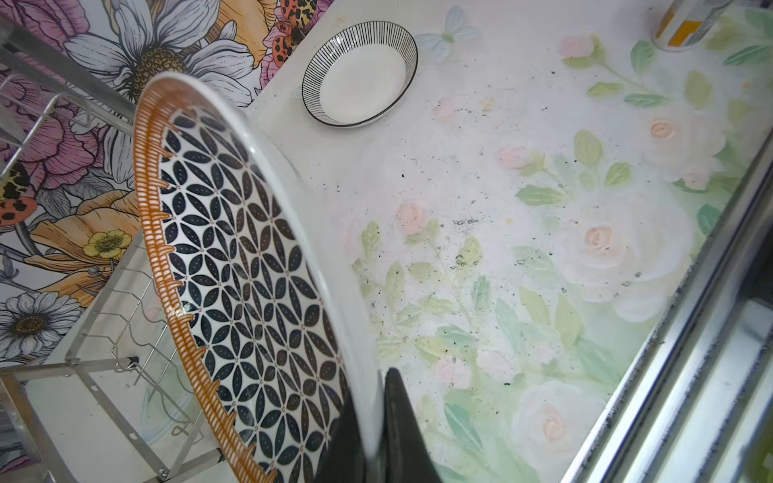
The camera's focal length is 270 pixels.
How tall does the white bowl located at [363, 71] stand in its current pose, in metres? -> Roughly 0.032 meters
